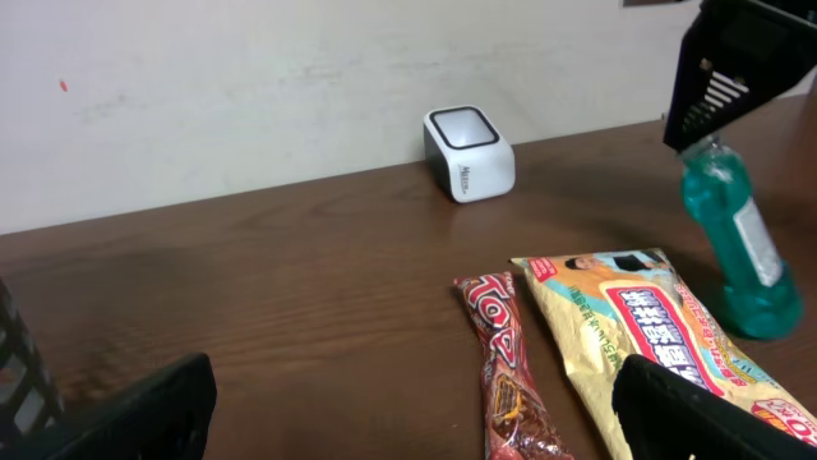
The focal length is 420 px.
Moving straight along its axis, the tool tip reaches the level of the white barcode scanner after 0.420 m.
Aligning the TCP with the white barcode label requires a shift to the right.
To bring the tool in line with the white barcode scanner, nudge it right.
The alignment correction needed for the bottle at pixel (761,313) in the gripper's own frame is 0.249 m to the right and 0.109 m down.
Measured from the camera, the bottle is 0.292 m away.
